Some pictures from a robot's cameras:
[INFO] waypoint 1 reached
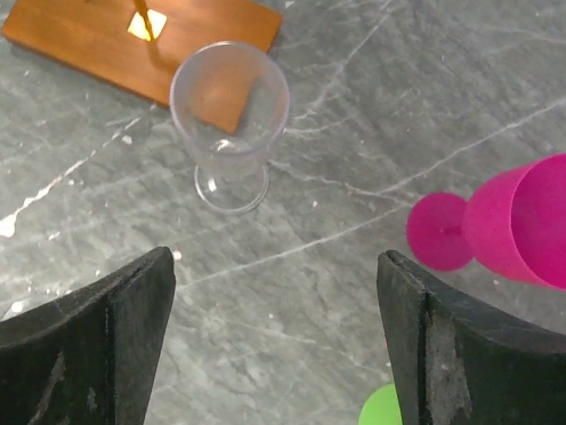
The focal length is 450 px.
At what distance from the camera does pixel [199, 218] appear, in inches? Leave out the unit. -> 15.8
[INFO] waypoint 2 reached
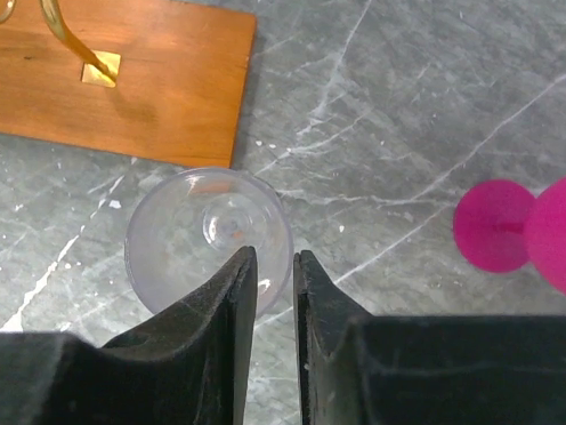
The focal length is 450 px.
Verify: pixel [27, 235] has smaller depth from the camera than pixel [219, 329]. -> no
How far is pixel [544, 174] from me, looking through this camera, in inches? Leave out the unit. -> 14.0
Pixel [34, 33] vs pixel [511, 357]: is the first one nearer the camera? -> no
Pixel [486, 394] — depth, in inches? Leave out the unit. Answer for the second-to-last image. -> 2.8
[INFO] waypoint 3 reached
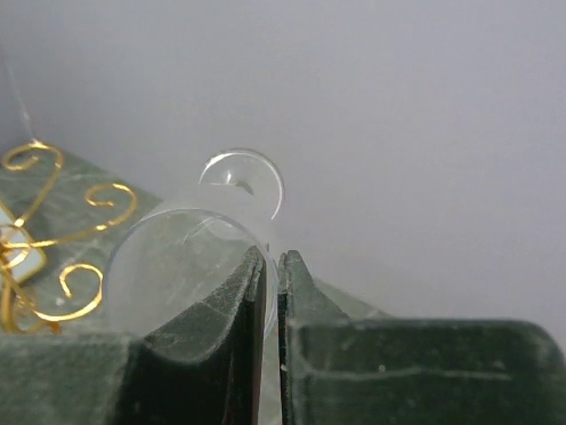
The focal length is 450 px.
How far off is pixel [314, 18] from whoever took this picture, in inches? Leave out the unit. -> 20.4
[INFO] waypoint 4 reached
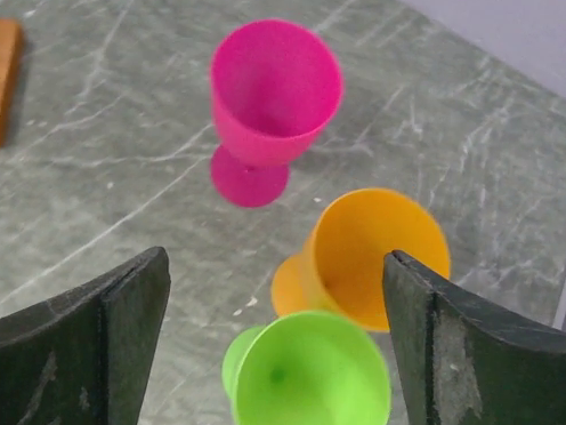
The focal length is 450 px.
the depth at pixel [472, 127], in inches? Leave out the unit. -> 19.2
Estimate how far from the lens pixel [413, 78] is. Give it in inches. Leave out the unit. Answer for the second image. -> 13.9
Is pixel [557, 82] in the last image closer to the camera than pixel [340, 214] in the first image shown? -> no
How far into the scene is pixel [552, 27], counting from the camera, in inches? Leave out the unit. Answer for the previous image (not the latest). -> 16.0
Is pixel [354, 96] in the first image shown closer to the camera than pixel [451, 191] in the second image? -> no
